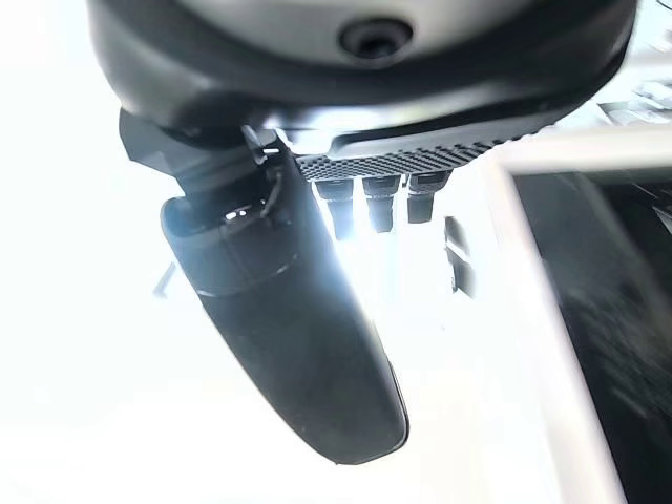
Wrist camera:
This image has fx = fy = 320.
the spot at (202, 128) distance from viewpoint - 2 inches
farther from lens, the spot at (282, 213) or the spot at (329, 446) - the spot at (329, 446)
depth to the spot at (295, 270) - 3 inches
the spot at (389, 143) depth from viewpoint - 3 inches
